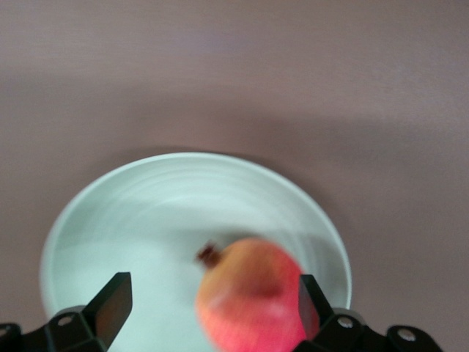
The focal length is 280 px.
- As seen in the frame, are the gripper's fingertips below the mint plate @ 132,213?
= yes
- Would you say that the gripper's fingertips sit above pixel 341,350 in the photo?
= yes
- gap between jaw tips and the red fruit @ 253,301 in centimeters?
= 2.5
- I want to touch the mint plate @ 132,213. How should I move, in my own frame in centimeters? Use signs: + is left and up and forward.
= (6.7, 2.7, 5.4)
